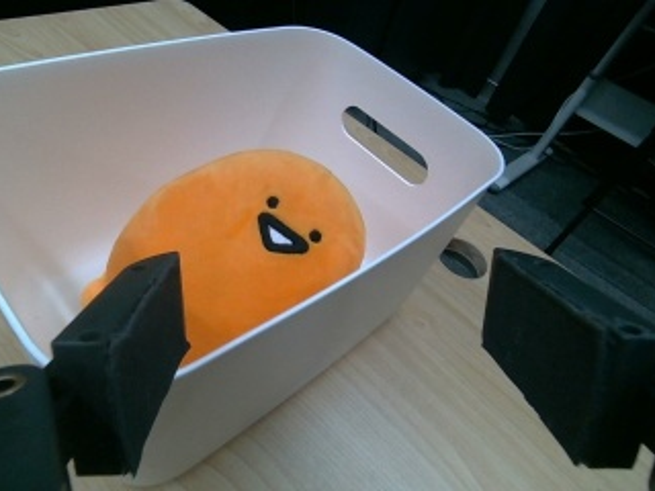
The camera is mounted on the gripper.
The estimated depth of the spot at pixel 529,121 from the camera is 1935 mm.
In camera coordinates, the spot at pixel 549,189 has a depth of 1750 mm.
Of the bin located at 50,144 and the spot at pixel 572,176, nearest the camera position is the bin located at 50,144.
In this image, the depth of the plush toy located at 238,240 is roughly 204 mm.
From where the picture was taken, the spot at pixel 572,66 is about 1742 mm away.
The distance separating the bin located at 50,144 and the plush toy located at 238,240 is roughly 127 mm.
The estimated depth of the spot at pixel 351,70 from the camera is 314 mm.
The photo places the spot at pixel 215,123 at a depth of 313 mm.
